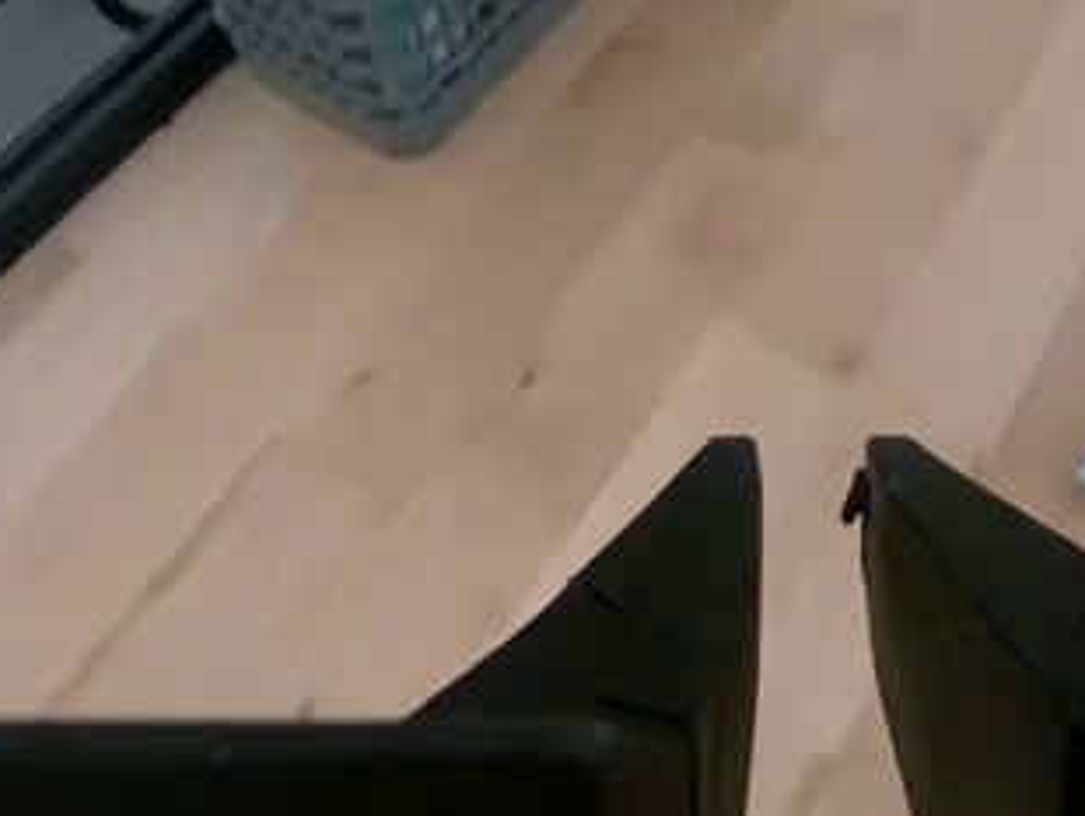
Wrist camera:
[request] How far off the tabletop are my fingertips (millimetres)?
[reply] The fingertips are 210 mm off the tabletop.
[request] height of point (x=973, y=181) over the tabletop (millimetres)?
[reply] Measured up from the tabletop, point (x=973, y=181) is at 0 mm.
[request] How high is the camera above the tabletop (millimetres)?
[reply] The lens's height over the tabletop is 314 mm.
